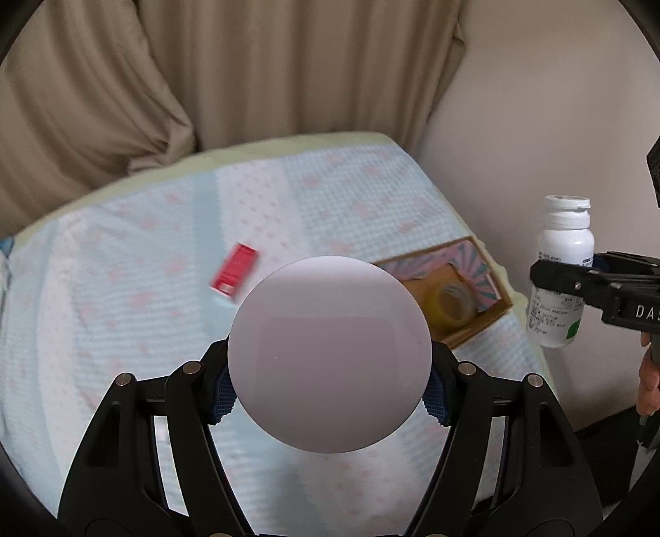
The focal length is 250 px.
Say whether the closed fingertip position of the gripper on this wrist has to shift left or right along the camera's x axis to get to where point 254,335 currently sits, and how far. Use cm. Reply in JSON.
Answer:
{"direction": "left", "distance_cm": 2.6}

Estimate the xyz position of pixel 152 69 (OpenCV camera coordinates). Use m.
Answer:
(-0.423, -0.438, 0.368)

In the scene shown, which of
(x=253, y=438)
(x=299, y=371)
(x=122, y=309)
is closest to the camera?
(x=299, y=371)

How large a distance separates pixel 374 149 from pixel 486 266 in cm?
48.8

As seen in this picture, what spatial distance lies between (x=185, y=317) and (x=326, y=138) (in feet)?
2.125

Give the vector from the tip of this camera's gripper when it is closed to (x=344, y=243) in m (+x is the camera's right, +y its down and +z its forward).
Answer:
(0.031, -0.057, 0.399)

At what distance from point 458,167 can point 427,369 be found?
868mm

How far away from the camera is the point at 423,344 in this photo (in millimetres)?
80

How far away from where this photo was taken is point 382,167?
0.679 meters

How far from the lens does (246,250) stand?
1.494ft

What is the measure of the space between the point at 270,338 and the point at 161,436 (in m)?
0.430

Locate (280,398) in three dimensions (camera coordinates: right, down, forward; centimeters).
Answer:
(-1.7, 4.8, 7.4)

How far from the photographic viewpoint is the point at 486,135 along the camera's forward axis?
61.2cm

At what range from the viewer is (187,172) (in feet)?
1.959

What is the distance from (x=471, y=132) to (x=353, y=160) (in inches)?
16.25

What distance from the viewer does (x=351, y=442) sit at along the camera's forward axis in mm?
67

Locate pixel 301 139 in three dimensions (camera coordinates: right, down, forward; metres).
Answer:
(-0.090, -0.358, 0.735)

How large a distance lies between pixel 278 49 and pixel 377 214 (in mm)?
543

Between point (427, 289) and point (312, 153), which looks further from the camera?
point (312, 153)

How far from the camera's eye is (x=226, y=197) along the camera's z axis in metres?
0.564

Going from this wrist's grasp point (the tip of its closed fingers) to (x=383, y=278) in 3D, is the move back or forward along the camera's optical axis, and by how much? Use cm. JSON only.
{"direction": "back", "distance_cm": 4.2}

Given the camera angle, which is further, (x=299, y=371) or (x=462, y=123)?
(x=462, y=123)

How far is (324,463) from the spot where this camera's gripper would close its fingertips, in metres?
0.343

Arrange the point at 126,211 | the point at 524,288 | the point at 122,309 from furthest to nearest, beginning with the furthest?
the point at 524,288
the point at 126,211
the point at 122,309

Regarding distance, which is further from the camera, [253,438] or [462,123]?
[462,123]

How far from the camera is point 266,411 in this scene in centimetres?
7.4

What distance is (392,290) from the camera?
87 mm
